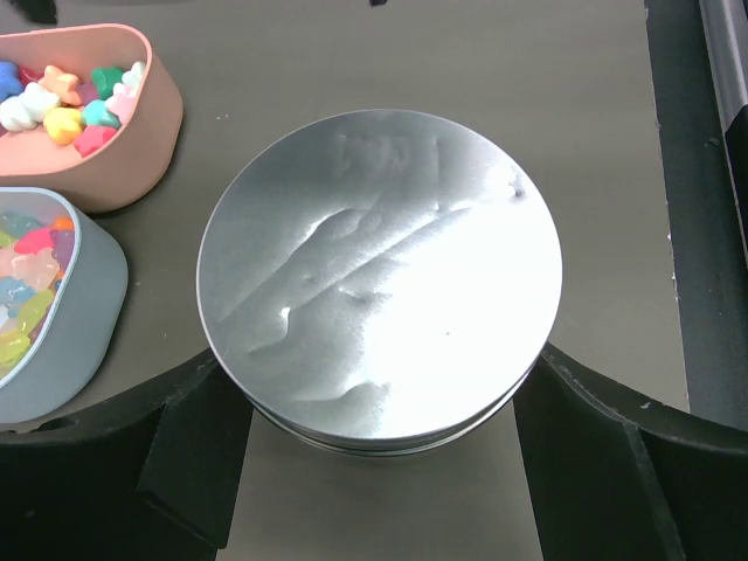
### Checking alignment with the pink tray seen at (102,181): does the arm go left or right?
left

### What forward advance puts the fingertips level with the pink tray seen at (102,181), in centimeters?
10.1

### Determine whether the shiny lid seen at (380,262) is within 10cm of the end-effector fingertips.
Yes

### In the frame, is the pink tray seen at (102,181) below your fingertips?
No

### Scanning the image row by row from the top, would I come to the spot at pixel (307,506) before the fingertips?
No

